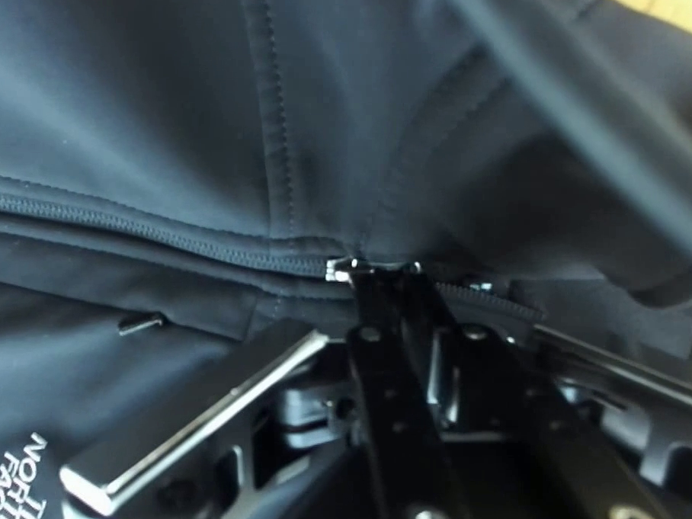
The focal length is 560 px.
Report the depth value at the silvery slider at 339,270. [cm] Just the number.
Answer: 17
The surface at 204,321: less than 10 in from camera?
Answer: Yes.
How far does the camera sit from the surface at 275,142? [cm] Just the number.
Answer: 16
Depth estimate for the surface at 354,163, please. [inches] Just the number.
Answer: 6
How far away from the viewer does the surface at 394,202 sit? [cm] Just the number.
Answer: 16
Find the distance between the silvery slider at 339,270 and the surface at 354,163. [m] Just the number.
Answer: 0.03
